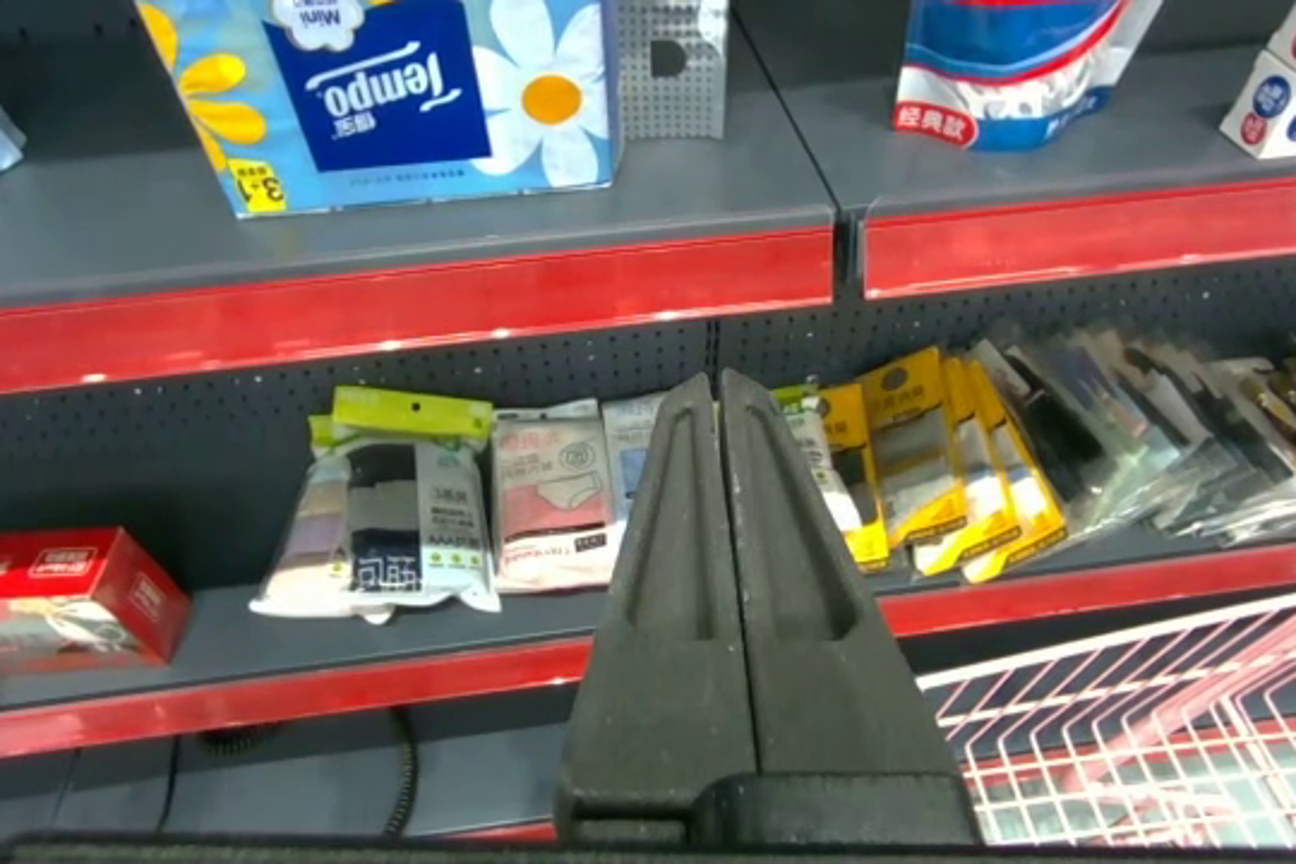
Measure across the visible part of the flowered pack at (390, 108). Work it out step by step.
Real size ≈ 20.5 cm
Edge pixels: (186, 108), (615, 108)
Apparent size = 615 - 186 = 429 px
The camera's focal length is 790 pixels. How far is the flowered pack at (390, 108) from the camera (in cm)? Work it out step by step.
Depth = focal length · real size / apparent size = 790 · 20.5 / 429 = 37.8 cm
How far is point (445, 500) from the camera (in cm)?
76.9
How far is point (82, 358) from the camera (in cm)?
38.3
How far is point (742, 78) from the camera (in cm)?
51.6
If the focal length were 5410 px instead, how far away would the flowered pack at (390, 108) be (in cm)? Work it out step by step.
Depth = focal length · real size / apparent size = 5410 · 20.5 / 429 = 258.5 cm
